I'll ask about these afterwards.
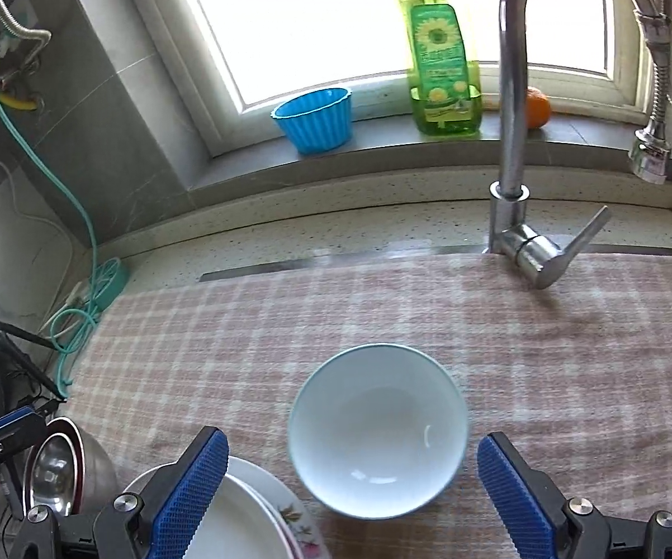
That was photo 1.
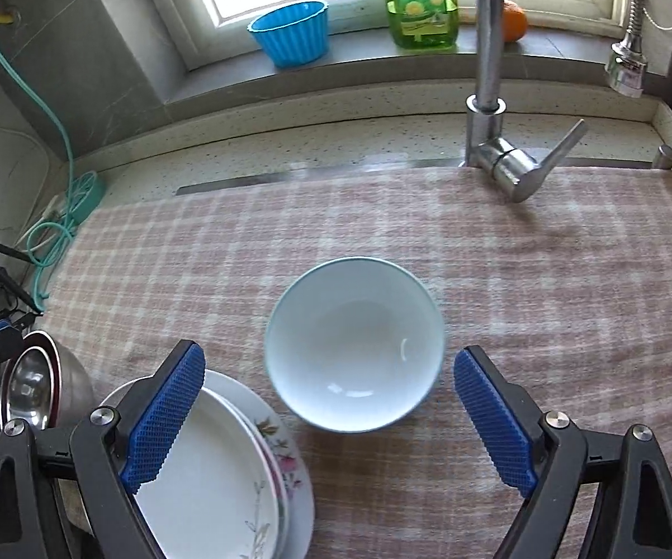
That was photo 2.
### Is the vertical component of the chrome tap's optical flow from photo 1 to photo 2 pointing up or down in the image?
Up.

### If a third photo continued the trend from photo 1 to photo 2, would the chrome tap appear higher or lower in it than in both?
Higher.

